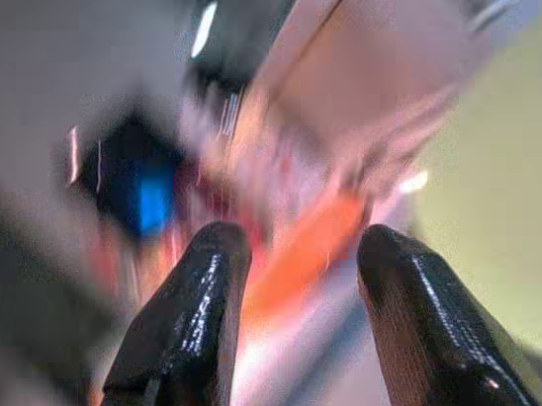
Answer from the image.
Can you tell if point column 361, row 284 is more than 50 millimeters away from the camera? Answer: yes
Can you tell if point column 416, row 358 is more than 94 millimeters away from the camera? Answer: no
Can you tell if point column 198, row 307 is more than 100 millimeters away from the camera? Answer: no
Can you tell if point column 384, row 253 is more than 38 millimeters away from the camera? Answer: yes
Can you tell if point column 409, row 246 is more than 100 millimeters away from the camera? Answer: no
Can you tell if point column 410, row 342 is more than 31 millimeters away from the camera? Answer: yes
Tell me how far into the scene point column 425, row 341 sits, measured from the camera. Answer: 63 millimeters
